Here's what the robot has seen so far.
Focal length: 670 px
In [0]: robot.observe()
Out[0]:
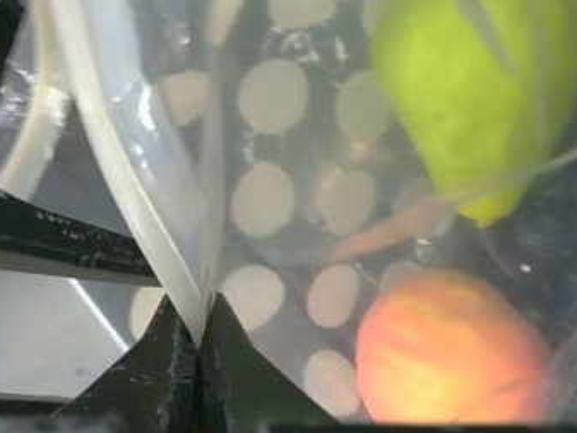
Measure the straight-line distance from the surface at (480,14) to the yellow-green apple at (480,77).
0.023m
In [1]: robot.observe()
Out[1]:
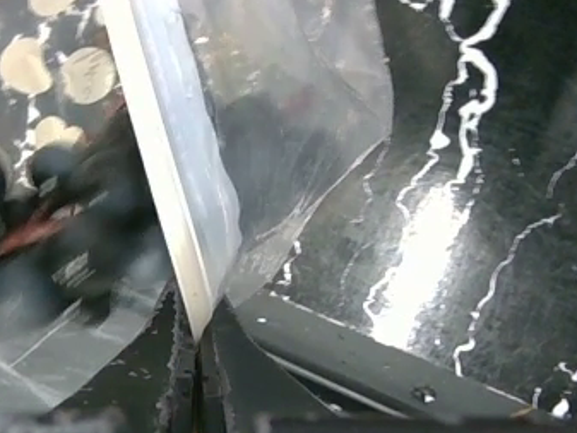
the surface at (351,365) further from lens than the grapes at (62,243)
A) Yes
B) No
A)
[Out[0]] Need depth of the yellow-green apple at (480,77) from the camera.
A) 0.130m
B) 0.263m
B)
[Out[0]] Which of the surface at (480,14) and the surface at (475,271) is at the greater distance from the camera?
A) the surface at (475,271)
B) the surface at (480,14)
A)
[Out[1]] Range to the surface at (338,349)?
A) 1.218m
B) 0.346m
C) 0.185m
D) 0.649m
B)
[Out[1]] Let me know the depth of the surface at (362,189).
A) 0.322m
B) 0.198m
A)
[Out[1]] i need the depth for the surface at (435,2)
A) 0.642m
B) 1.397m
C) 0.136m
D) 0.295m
D)
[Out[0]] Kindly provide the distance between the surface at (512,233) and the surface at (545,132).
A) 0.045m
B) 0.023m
A)
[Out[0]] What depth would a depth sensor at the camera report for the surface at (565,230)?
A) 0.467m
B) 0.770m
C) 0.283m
C)
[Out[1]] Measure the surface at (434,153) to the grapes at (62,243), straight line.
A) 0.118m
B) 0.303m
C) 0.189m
C)
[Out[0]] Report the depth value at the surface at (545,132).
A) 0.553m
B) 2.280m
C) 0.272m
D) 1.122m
C)
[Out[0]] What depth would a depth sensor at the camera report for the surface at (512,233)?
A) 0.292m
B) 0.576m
A)
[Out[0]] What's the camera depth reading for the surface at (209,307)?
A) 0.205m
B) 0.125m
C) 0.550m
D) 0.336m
B)
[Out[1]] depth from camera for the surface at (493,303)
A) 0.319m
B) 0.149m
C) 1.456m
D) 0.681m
A)
